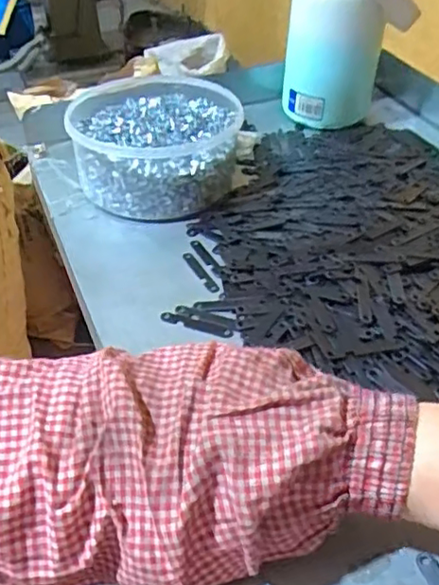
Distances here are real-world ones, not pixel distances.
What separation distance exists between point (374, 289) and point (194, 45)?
2.113 meters

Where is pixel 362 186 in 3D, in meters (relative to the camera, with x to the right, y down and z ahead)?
(0.123, -0.091, 0.553)

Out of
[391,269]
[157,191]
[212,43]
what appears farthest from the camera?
[212,43]

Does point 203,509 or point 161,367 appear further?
point 161,367

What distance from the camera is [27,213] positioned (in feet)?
5.036

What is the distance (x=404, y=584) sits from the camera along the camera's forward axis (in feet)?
0.956

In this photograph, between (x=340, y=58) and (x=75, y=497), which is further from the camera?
(x=340, y=58)

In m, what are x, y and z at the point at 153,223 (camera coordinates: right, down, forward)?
(-0.056, -0.058, 0.526)

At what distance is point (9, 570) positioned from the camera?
0.265 metres

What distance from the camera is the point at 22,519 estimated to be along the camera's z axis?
25.9cm

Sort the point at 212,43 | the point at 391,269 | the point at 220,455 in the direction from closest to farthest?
1. the point at 220,455
2. the point at 391,269
3. the point at 212,43

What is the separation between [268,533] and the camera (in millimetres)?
267

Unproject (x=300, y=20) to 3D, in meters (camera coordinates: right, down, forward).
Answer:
(0.075, -0.256, 0.608)

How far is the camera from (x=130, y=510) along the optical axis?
265 mm

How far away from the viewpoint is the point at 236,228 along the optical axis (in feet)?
1.671

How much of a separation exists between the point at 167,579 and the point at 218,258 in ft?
0.906

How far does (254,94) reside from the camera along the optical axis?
69.8 centimetres

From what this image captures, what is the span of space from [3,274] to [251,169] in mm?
902

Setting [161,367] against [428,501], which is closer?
[428,501]

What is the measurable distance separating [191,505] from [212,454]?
22 mm

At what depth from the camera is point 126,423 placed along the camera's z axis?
267 millimetres

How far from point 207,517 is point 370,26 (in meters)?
0.519

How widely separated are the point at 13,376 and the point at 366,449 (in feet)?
0.546
